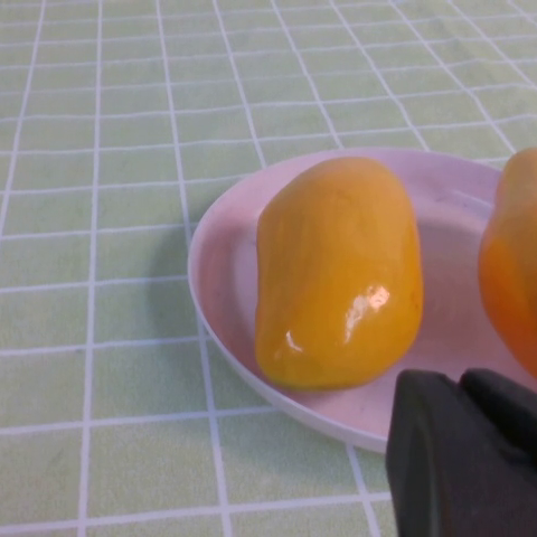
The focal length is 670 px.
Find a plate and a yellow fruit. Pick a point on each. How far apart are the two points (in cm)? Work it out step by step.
Plate: pixel (452, 189), depth ≈ 34.9 cm
Yellow fruit: pixel (340, 288), depth ≈ 22.9 cm
Gap in the image plane ≈ 9.7 cm
Depth gap = 34.9 - 22.9 = 12.0 cm
Total distance = √(gap in the image plane² + depth gap²) = √(9.7² + 12.0²) = 15.4 cm
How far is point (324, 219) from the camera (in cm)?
24.8
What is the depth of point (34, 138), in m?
0.420
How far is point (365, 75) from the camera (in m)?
0.474
